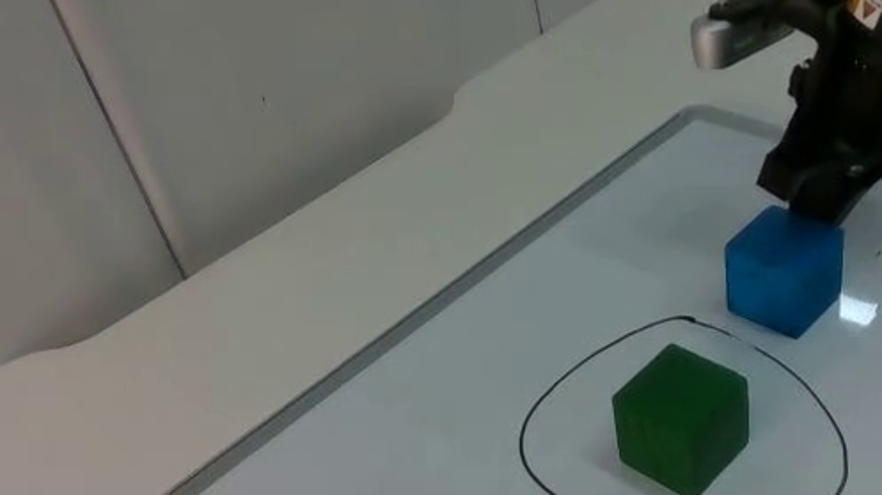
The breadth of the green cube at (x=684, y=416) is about 7.1 cm.
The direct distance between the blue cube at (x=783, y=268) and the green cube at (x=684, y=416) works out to 12.9 cm.
